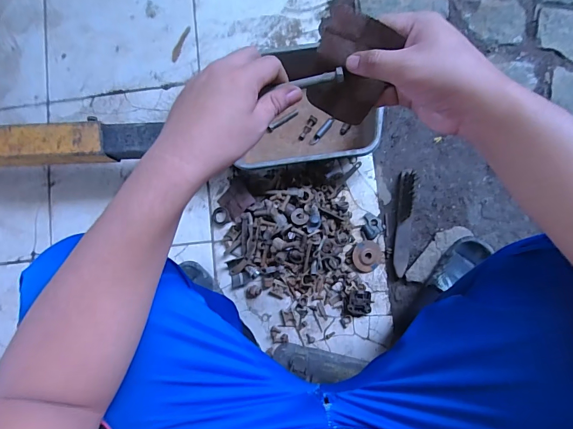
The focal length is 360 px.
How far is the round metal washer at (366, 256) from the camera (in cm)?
81.6
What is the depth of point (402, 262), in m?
0.793
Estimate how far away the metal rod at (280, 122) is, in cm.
85.5
